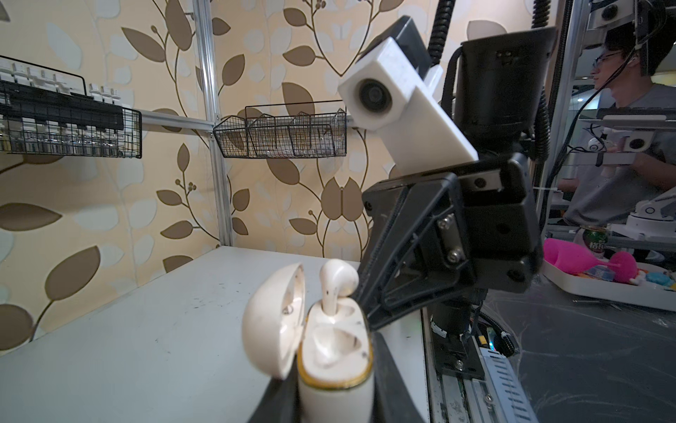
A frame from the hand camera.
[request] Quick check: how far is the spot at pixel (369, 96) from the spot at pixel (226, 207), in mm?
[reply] About 908 millimeters
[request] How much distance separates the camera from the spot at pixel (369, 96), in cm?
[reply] About 13.1 centimeters
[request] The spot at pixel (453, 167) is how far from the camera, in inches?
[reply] About 5.8 inches
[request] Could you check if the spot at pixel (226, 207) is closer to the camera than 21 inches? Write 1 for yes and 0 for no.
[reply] 0
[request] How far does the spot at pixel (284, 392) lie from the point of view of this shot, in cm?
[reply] About 6.0 centimeters
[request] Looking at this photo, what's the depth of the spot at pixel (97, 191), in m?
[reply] About 0.552 meters
